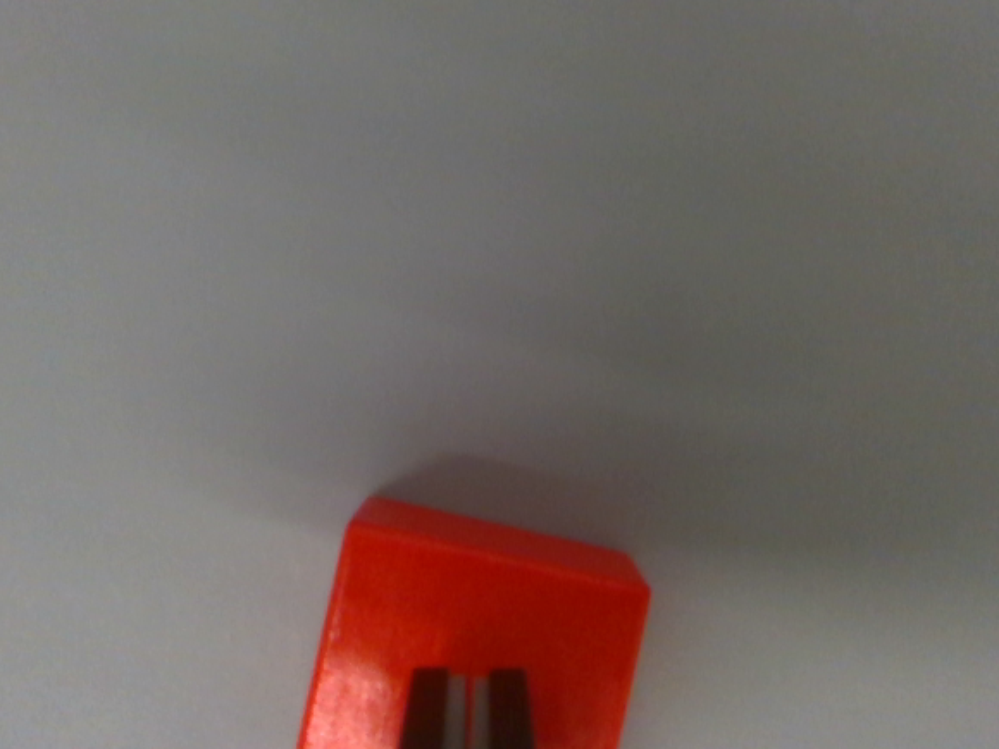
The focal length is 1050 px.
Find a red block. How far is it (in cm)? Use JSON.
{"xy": [467, 594], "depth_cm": 14.6}
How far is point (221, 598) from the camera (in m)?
0.168
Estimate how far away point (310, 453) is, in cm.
16.7
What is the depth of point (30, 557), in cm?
16.8
